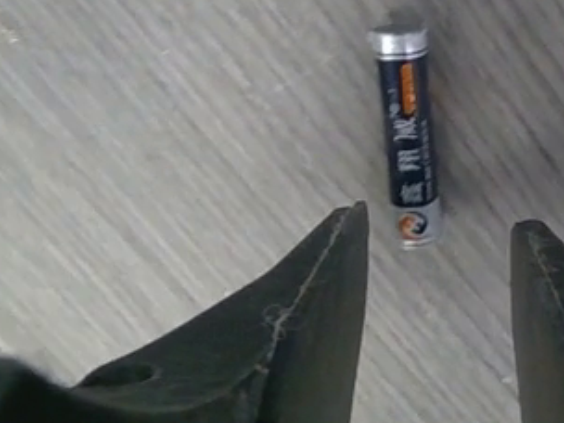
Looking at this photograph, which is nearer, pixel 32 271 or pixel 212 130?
pixel 212 130

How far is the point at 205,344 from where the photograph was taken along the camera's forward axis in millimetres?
89

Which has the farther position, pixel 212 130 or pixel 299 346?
pixel 212 130

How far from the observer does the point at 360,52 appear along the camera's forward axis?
14.8 centimetres

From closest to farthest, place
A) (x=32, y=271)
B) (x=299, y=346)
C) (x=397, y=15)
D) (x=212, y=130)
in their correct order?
(x=299, y=346)
(x=397, y=15)
(x=212, y=130)
(x=32, y=271)

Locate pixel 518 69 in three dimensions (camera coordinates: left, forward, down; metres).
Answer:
(-0.043, 0.142, -0.026)

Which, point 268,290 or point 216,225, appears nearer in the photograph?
point 268,290

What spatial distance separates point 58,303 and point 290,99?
73 millimetres

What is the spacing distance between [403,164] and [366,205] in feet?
0.05

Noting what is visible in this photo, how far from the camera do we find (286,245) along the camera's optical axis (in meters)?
0.17

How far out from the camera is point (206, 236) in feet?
0.57

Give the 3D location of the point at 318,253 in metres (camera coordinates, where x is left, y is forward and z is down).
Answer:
(-0.006, 0.120, 0.006)

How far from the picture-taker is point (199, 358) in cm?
8.4

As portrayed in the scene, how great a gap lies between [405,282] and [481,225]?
21 millimetres

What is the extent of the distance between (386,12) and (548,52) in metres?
0.03

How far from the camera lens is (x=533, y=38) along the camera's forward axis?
0.455 ft

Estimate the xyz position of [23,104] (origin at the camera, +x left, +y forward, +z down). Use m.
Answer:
(0.050, 0.171, -0.022)

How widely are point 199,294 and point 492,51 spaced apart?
8.2 cm

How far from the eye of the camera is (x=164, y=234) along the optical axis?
0.580 ft

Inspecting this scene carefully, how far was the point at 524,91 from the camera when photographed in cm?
14.3

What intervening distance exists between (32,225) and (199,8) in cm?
6.2

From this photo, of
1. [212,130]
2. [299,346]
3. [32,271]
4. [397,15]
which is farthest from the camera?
[32,271]

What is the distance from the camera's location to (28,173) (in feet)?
0.58
